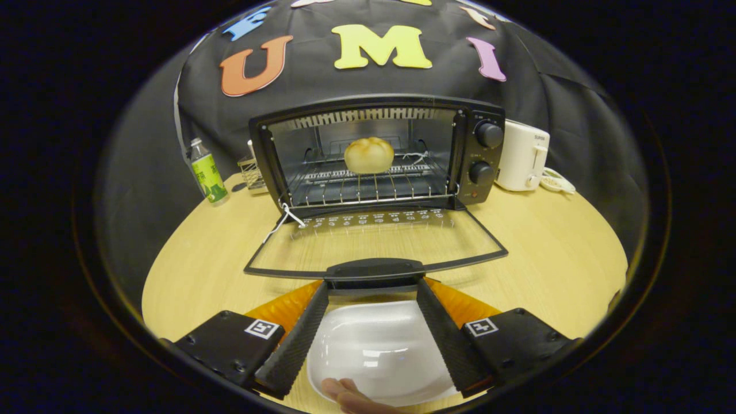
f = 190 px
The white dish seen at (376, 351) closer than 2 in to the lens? no
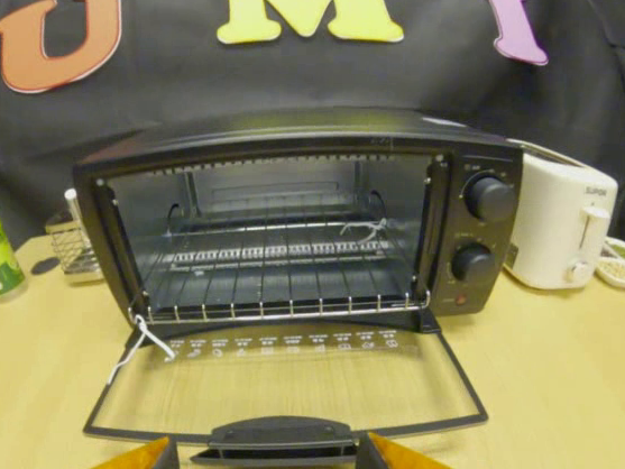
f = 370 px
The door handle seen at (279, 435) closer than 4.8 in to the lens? no
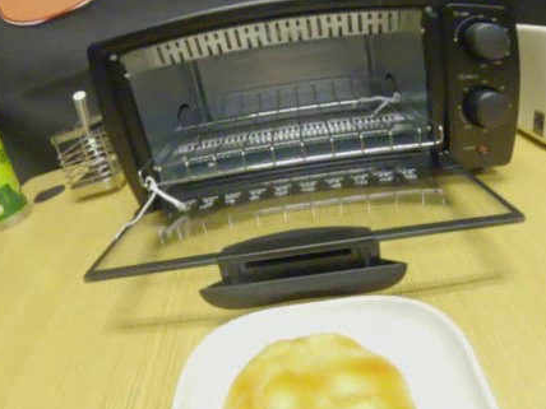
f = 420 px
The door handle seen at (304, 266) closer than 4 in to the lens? no
